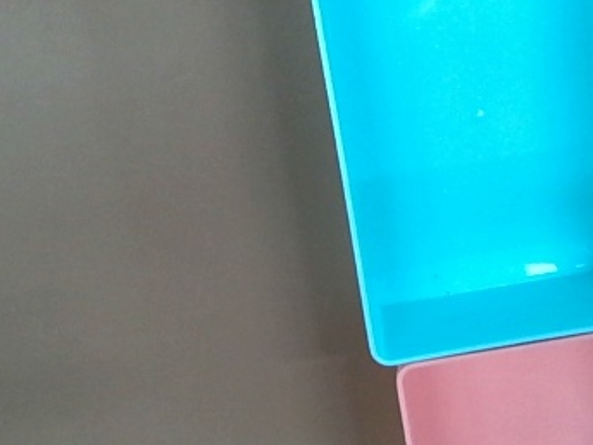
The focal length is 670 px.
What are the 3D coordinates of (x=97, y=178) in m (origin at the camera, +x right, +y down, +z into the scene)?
(-0.167, -0.037, 0.562)

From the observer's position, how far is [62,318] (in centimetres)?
58.8

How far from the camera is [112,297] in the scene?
1.913ft

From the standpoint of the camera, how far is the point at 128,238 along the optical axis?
22.52 inches

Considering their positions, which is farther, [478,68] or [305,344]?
[305,344]

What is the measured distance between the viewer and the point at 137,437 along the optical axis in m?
0.610

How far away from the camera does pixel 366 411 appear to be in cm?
60.0

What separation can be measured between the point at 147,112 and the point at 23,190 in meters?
0.127

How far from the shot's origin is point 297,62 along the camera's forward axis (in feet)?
1.772

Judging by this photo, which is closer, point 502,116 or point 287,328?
point 502,116

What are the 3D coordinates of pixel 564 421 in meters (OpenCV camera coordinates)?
(0.244, 0.181, 0.598)

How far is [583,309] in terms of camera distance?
19.73 inches

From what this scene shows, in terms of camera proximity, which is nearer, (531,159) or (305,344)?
(531,159)

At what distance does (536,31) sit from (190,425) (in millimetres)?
449

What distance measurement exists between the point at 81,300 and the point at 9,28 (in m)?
0.234

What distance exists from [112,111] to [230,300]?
18.7 centimetres

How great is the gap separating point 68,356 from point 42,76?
244 mm

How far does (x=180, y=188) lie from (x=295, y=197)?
0.097 meters

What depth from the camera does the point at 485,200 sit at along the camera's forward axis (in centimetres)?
55.9

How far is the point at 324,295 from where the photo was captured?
0.579m

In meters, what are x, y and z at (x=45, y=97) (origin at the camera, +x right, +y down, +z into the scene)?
(-0.206, -0.103, 0.550)
